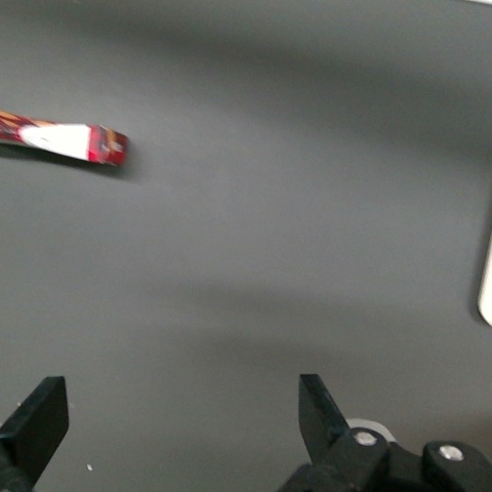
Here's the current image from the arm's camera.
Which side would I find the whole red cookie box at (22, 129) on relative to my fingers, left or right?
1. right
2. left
2
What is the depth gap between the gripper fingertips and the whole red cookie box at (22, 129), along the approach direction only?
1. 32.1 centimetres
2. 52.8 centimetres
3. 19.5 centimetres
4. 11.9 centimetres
1
